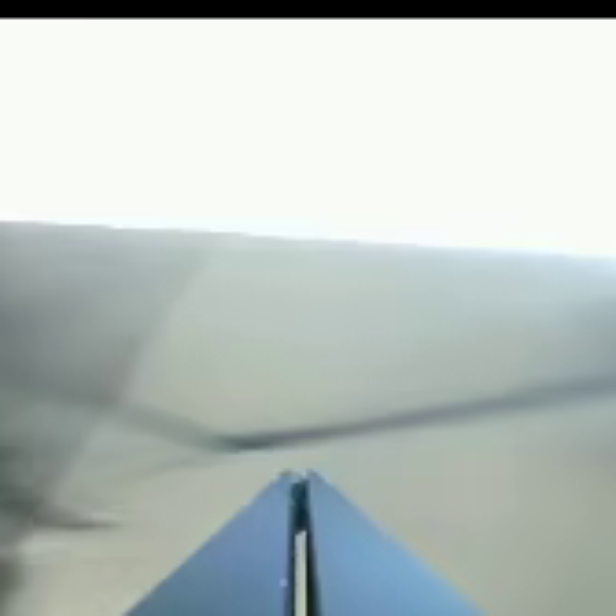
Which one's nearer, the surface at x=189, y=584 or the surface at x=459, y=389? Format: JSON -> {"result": "surface at x=189, y=584"}
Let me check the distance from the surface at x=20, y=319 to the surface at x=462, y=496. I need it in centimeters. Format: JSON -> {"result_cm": 18.9}
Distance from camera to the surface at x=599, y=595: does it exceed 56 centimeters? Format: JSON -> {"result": false}
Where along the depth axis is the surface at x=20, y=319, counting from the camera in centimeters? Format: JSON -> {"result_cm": 33.9}
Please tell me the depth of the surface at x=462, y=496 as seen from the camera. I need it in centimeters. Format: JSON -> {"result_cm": 26.6}
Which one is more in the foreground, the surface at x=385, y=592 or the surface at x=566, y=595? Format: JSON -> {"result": "surface at x=385, y=592"}
